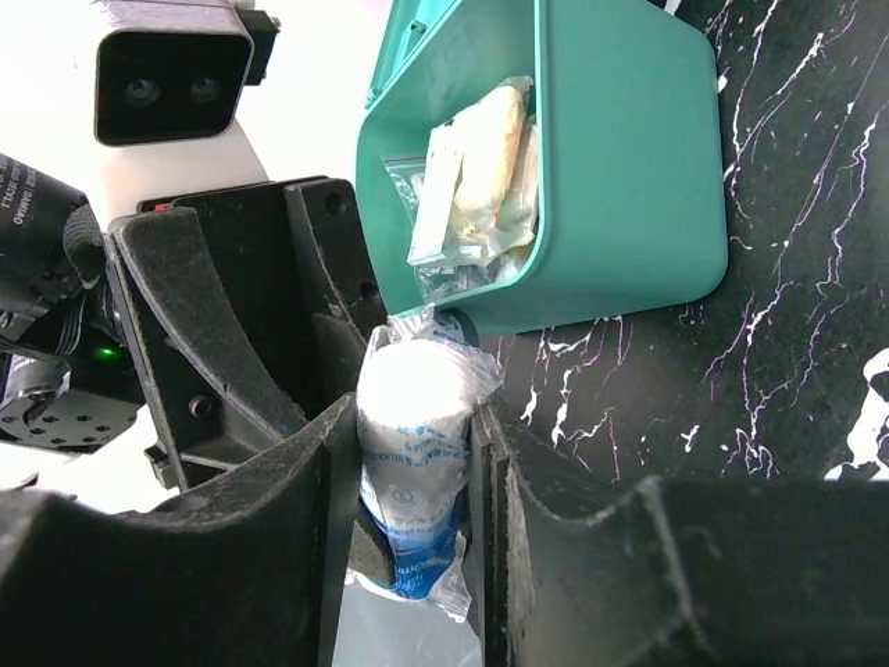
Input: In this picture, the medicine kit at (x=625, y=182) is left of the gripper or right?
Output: right
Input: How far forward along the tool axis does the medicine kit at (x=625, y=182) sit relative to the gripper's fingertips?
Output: 114 mm
